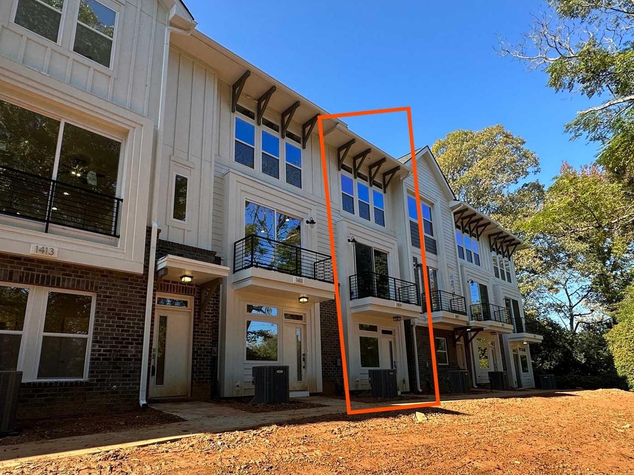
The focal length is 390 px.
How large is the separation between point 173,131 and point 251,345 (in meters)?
5.99

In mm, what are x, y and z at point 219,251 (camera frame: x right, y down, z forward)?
(-2584, 427, 10333)

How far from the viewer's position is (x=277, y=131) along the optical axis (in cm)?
1332

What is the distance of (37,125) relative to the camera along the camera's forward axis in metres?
7.64

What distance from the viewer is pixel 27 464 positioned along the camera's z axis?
3600mm

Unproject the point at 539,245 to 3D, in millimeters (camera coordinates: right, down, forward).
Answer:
(16251, 711, 28319)

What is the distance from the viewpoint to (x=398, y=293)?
15.4 m

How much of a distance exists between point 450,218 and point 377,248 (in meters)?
7.13

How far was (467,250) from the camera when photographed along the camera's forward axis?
21596 mm

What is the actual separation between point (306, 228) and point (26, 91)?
7719mm

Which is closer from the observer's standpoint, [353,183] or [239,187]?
[239,187]

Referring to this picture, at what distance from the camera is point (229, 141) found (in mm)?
11806

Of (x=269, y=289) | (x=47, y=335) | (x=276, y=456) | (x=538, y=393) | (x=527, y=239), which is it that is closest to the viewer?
(x=276, y=456)

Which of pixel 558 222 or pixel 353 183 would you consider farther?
pixel 353 183

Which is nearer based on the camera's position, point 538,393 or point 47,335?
point 47,335

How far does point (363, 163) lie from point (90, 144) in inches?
403

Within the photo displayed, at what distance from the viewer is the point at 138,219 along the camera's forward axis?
8.04m

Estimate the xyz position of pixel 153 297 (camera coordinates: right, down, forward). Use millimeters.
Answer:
(-3614, 1367, 8452)

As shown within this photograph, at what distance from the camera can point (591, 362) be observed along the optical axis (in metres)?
23.5

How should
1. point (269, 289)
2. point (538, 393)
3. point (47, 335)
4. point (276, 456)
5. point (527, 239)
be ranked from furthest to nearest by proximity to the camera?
point (527, 239), point (538, 393), point (269, 289), point (47, 335), point (276, 456)

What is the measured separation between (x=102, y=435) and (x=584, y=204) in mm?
14330

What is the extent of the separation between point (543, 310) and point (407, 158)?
20040 millimetres

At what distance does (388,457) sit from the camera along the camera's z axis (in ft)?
14.1
